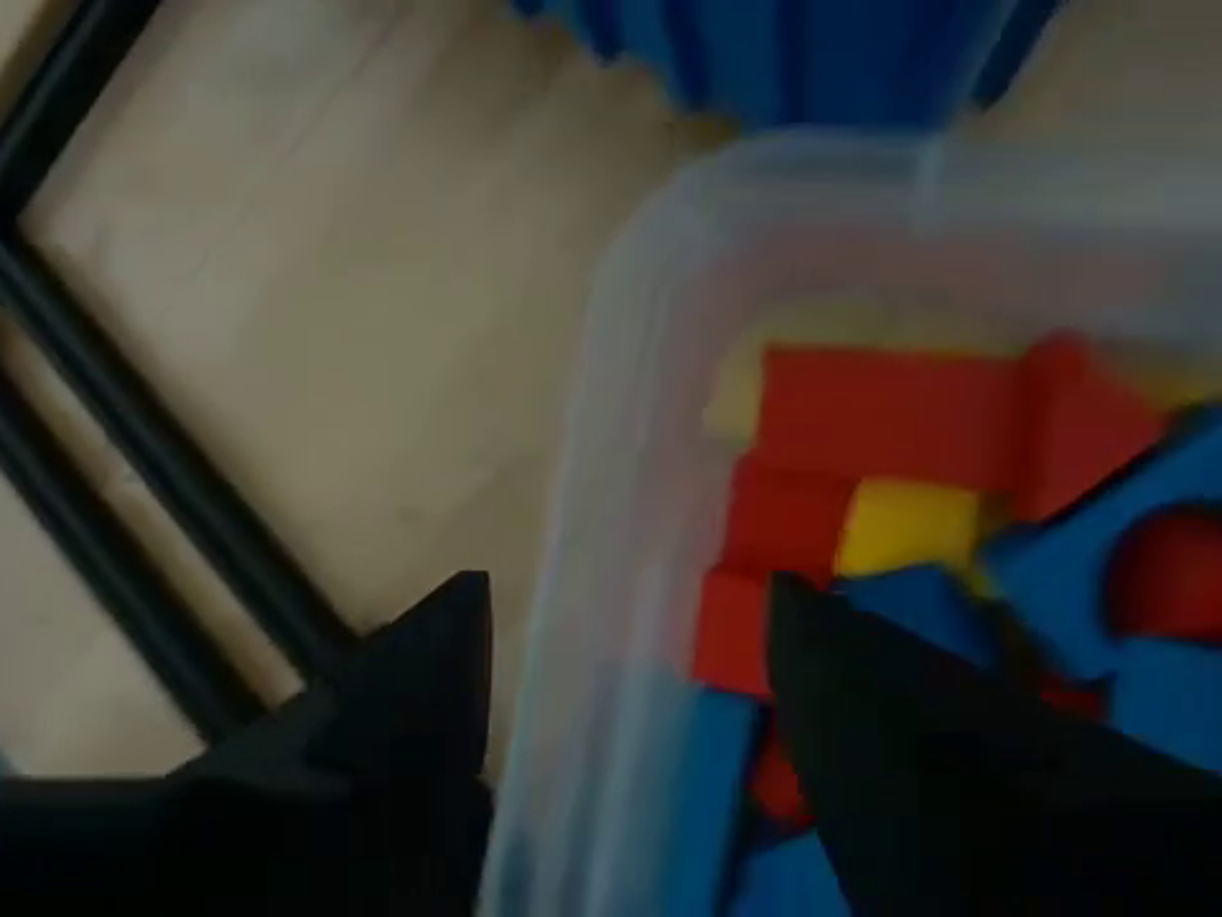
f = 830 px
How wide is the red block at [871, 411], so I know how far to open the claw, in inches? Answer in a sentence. The span of the red block at [871, 411] from edge to edge is 1 inch.
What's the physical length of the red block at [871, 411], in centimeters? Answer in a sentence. Based on the photo, the length of the red block at [871, 411] is estimated at 5 centimeters.
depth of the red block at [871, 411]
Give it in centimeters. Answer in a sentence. The red block at [871, 411] lies at roughly 19 centimeters from the camera.
